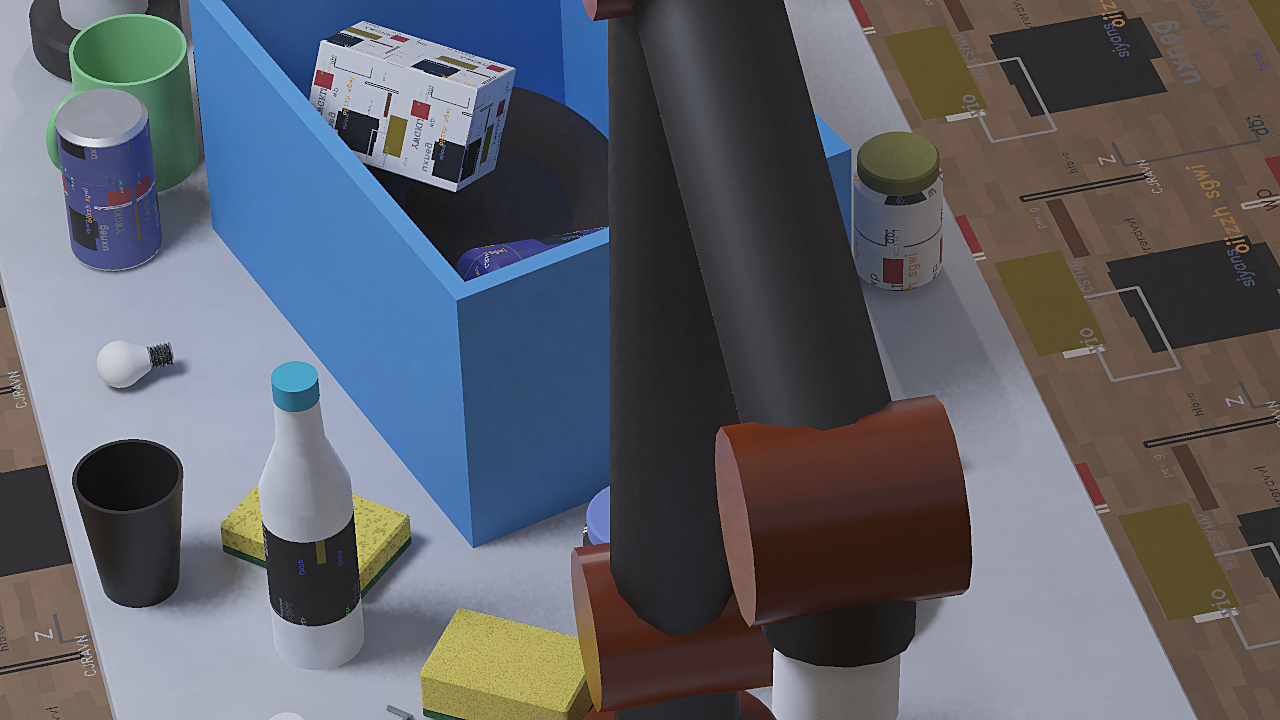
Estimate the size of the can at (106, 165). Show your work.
Actual span ≈ 13.4 cm
Edge pixels: (98, 89), (119, 270)
Span in the image = √((119 - 98)² + (270 - 89)²) = 182 px
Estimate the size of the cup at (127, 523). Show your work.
Actual span ≈ 11.2 cm
Edge pixels: (127, 439), (127, 606)
Span in the image = 606 - 439 = 167 px
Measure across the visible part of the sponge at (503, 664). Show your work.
Actual span ≈ 10.2 cm
Edge pixels: (425, 664), (582, 664)
Span in the image = 582 - 425 = 157 px
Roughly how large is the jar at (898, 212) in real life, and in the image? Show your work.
Actual span ≈ 11.4 cm
Edge pixels: (898, 131), (898, 290)
Span in the image = 290 - 131 = 159 px
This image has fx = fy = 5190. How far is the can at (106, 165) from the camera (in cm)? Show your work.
Depth = focal length · actual span / span in the image = 5190 · 13.4 / 182 = 382.1 cm
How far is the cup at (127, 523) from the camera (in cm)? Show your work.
Depth = focal length · actual span / span in the image = 5190 · 11.2 / 167 = 348.1 cm
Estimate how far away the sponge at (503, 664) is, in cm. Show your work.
Depth = focal length · actual span / span in the image = 5190 · 10.2 / 157 = 337.2 cm
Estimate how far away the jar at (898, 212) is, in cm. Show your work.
Depth = focal length · actual span / span in the image = 5190 · 11.4 / 159 = 372.1 cm
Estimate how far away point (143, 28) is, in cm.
381.1
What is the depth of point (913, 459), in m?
2.631
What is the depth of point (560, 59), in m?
3.839
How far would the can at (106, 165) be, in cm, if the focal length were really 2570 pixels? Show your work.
Depth = focal length · actual span / span in the image = 2570 · 13.4 / 182 = 189.2 cm
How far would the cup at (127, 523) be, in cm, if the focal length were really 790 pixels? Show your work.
Depth = focal length · actual span / span in the image = 790 · 11.2 / 167 = 53.0 cm
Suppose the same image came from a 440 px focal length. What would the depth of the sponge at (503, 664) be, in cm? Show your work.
Depth = focal length · actual span / span in the image = 440 · 10.2 / 157 = 28.6 cm
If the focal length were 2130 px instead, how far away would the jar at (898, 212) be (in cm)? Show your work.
Depth = focal length · actual span / span in the image = 2130 · 11.4 / 159 = 152.7 cm
